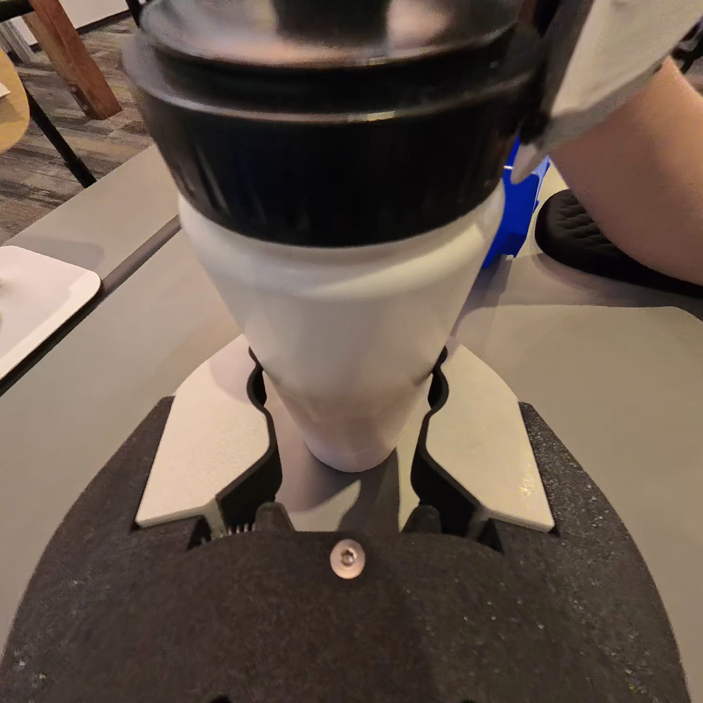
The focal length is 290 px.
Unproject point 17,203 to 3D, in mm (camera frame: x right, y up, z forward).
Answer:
(-1860, 823, 1644)

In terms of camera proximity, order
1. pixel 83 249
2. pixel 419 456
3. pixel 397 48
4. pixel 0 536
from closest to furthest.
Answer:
1. pixel 397 48
2. pixel 419 456
3. pixel 0 536
4. pixel 83 249

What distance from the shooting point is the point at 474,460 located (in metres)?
0.071

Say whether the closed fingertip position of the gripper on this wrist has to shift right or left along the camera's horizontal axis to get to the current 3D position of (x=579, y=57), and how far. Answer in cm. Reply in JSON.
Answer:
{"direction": "right", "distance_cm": 3.1}

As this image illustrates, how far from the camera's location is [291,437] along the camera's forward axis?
0.217 meters

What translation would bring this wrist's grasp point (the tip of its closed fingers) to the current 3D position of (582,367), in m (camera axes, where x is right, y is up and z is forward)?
(0.192, -0.021, 0.100)

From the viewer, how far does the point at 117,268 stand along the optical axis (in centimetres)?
31.5

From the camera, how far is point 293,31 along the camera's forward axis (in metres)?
0.039

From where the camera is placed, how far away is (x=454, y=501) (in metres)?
0.066

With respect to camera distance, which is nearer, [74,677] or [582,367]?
[74,677]

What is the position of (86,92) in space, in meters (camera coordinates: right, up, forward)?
(-1.809, 1.766, 2.014)

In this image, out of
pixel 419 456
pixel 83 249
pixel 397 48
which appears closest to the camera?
pixel 397 48

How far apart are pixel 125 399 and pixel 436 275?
271 mm

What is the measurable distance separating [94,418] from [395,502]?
9.23 inches

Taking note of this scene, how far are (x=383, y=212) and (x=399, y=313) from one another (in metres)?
0.022

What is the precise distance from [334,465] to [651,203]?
0.997 feet

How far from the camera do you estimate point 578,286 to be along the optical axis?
29.0 centimetres

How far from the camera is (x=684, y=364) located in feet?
0.799

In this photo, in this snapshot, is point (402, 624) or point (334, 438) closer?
point (402, 624)

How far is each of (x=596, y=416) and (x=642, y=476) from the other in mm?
44

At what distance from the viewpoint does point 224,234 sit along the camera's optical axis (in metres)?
0.054

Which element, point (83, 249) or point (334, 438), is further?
point (83, 249)

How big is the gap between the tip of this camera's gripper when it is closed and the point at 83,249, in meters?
0.370

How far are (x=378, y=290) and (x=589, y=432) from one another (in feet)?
0.799

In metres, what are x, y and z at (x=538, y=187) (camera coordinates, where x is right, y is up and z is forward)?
(0.140, 0.123, 0.222)

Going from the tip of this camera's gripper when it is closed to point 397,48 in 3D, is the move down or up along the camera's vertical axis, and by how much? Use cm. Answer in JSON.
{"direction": "up", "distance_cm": 2.9}

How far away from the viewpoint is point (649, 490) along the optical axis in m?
0.195
